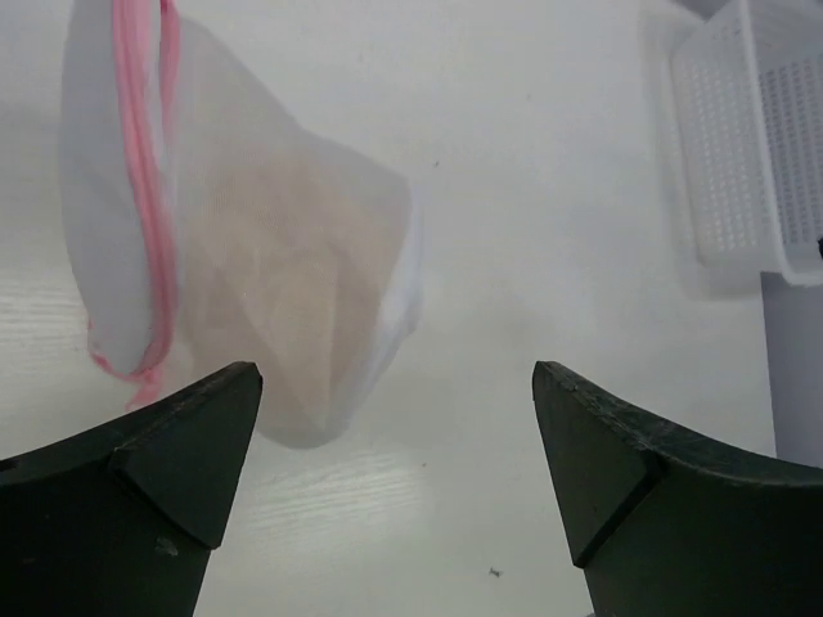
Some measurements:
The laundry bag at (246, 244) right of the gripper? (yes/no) no
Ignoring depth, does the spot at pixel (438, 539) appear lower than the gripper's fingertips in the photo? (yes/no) yes
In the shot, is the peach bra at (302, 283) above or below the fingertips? above
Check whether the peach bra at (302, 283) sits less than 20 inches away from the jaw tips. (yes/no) yes
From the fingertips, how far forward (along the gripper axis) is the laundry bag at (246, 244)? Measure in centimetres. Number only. 16.0
